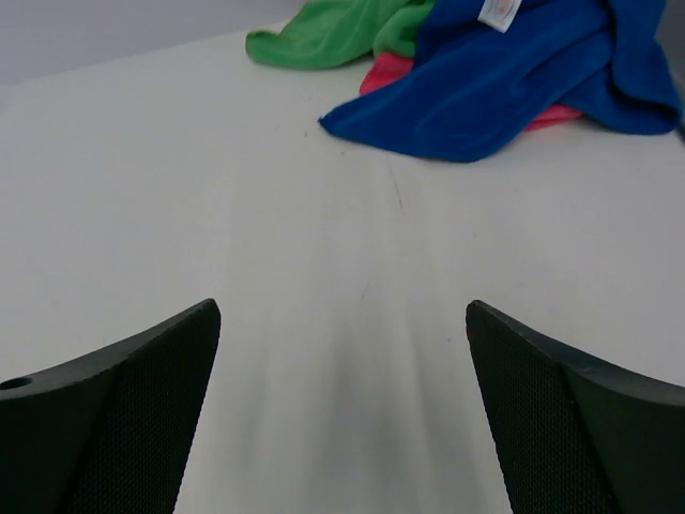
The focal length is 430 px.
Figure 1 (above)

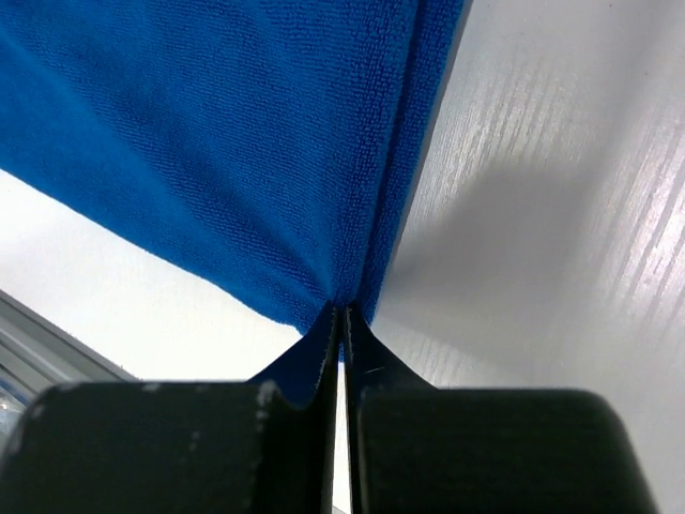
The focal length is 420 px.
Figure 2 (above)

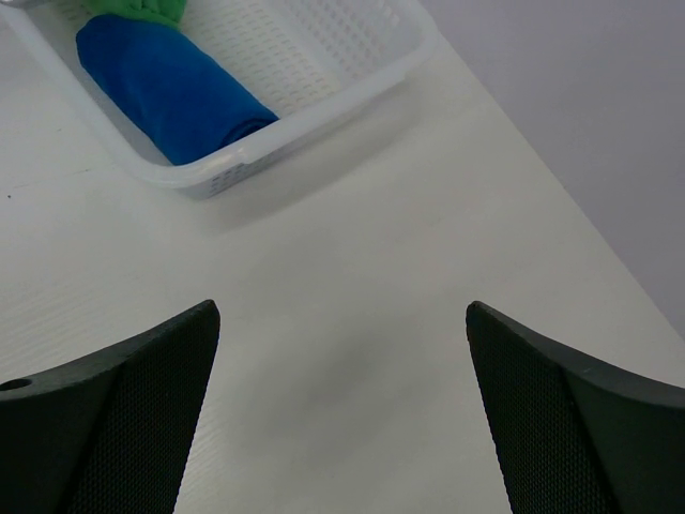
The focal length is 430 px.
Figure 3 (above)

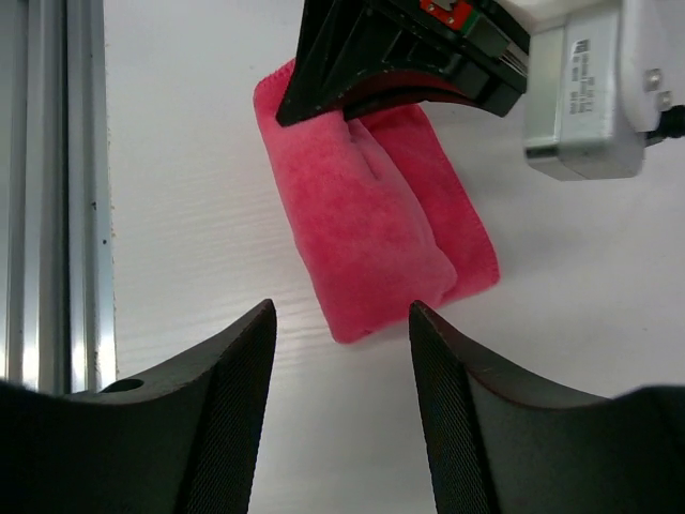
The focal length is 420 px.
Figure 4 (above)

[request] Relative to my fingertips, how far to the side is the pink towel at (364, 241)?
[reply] 0.9 centimeters right
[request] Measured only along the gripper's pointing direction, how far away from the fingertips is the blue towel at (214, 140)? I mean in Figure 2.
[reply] 5.6 centimeters
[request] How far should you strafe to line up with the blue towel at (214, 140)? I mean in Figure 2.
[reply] 5.0 centimeters left
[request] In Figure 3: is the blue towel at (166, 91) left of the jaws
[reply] Yes
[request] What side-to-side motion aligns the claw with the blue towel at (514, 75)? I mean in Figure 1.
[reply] 12.7 centimeters right
